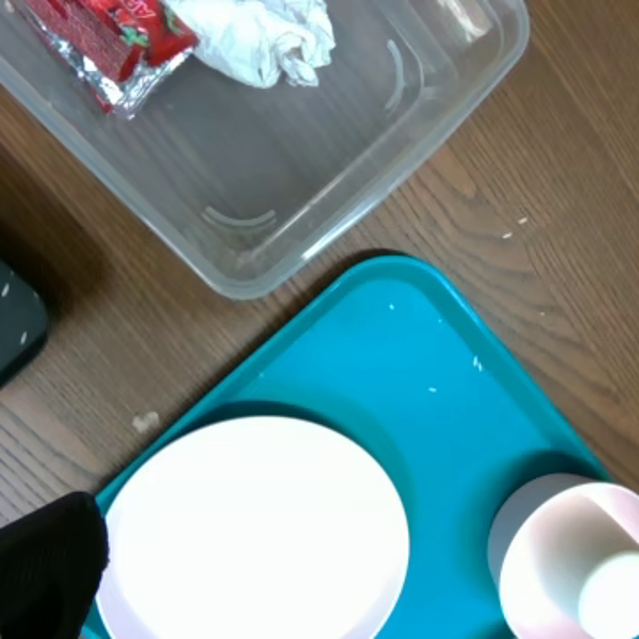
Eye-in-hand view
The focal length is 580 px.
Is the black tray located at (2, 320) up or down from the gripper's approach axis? Down.
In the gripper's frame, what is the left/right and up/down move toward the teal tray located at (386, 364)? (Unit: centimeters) Right: 0.3 centimeters; down: 11.4 centimeters.
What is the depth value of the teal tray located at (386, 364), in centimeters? Roughly 36.8 centimeters.
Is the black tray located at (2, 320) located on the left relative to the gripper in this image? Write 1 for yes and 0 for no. 1
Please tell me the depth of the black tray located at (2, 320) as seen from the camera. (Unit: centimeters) Roughly 30.9 centimeters.
